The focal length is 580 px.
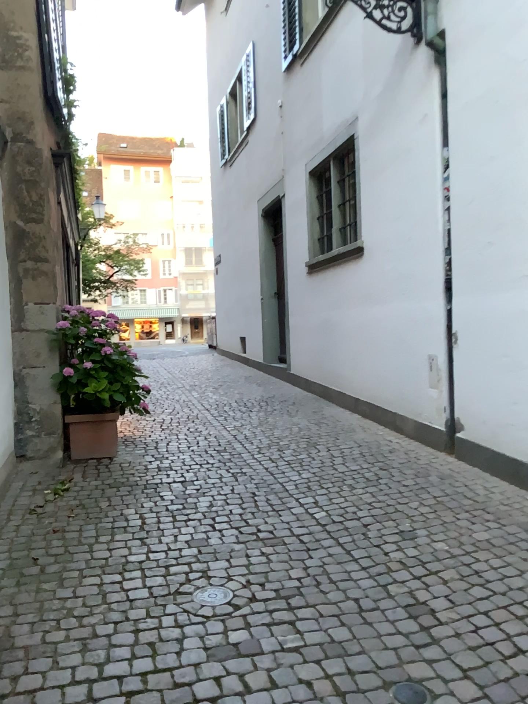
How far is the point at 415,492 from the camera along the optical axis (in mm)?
3924

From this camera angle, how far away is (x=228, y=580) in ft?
9.26

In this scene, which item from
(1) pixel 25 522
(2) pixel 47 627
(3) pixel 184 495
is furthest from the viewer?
(3) pixel 184 495

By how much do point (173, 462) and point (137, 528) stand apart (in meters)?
1.38

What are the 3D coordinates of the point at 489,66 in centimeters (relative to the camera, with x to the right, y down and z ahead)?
(154, -189, 396)

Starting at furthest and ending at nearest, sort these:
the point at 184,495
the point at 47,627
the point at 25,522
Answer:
the point at 184,495
the point at 25,522
the point at 47,627

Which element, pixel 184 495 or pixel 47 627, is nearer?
pixel 47 627

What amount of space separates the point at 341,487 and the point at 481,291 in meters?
1.75

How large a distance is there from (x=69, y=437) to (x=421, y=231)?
11.1 feet

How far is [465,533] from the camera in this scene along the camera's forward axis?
324cm

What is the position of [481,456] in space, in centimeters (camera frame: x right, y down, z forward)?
(162, 83, 433)

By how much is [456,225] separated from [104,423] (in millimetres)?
3185

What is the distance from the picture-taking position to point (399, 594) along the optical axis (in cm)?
267

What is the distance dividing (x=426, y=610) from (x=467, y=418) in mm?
2218

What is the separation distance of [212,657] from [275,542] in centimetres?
110

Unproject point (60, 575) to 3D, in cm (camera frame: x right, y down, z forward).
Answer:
(-99, 113, 287)

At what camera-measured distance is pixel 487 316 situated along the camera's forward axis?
4.26m

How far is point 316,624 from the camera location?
95.8 inches

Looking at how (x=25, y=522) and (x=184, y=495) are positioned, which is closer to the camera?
(x=25, y=522)

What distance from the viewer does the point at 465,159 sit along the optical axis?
4.21 m

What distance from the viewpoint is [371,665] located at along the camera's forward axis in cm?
217

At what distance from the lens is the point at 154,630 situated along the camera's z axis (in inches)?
94.0
